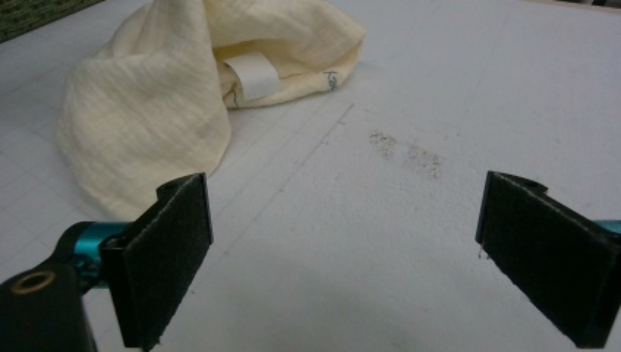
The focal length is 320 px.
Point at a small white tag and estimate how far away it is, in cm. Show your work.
Location: (251, 65)
Edges: (243, 55), (266, 94)
Size in pixels = √((266 − 243)² + (94 − 55)²) = 45 px
Physical size ≈ 3.2 cm
Distance = focal length × physical size ÷ size in pixels = 320 × 3.2 ÷ 45 = 22.8 cm
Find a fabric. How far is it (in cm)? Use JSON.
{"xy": [151, 91], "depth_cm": 19.1}
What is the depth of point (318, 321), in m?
0.14
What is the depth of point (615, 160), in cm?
18.9
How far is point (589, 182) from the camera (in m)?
0.18
